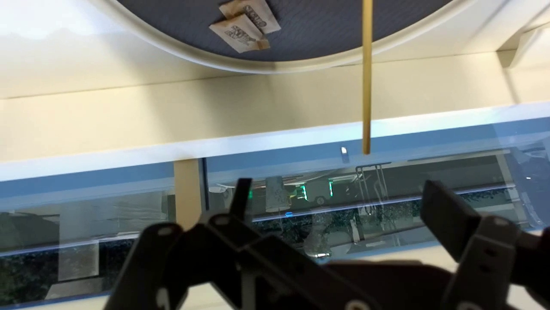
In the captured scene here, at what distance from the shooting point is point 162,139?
483 millimetres

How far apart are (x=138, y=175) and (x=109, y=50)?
1.090 ft

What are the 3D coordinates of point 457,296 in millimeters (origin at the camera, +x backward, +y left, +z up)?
(-72, -41, -32)

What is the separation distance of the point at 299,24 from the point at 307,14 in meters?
0.02

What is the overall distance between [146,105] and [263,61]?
19.8 centimetres

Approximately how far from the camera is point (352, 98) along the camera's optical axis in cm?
50.6

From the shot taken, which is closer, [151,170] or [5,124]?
[5,124]

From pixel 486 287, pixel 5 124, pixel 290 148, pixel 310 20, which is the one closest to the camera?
pixel 486 287

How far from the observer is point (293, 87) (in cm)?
50.4

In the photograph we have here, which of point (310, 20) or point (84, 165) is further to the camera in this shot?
point (84, 165)

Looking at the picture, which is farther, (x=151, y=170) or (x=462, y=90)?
(x=151, y=170)

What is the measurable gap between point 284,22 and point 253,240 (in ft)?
1.06

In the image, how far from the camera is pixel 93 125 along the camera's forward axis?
18.81 inches

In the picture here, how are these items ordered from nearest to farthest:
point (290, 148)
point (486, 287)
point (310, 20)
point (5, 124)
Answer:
point (486, 287) → point (310, 20) → point (5, 124) → point (290, 148)

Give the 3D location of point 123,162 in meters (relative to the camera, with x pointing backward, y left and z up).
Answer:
(-0.533, 0.260, -0.010)

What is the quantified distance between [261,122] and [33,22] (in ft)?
0.97

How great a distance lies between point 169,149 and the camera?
20.00 inches

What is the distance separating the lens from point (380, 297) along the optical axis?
82 mm

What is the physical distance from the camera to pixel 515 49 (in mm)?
530

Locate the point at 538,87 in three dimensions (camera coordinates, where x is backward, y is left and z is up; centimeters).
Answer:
(-52.8, -43.7, 11.5)

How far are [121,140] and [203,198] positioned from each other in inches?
6.76

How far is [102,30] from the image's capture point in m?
0.36

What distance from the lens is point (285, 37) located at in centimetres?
39.0
